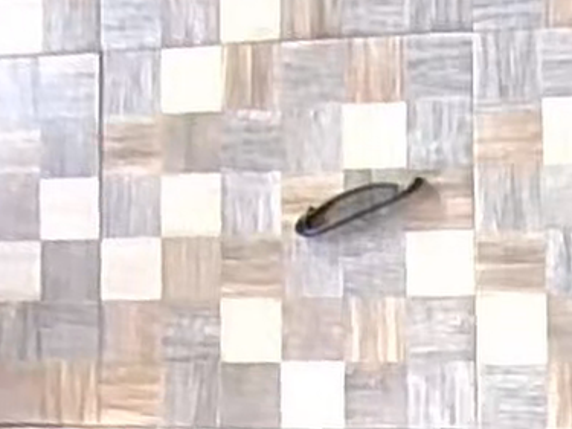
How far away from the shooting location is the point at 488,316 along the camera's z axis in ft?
3.671

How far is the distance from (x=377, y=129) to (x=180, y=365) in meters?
0.316

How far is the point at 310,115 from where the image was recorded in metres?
1.182

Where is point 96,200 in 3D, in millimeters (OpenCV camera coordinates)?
(-199, -14, 1238)

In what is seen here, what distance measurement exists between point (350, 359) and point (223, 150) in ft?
0.835

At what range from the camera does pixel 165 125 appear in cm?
122.6

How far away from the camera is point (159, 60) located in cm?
122.9

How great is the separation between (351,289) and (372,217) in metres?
0.075

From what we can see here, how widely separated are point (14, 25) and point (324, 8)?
0.334 m

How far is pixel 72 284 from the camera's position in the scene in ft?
4.057

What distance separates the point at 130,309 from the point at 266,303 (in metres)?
0.149

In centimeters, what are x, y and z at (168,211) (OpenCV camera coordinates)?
(-12.2, -0.3, 121.6)

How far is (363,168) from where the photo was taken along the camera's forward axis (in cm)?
116.4

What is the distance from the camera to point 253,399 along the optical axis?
1.168m

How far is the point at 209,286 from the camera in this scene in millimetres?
1195

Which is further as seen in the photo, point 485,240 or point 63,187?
point 63,187

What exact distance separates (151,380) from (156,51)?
0.344m

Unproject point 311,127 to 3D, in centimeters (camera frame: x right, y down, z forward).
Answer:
(2.7, -8.8, 118.2)

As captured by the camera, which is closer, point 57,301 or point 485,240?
point 485,240

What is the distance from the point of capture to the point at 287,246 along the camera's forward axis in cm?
117.1
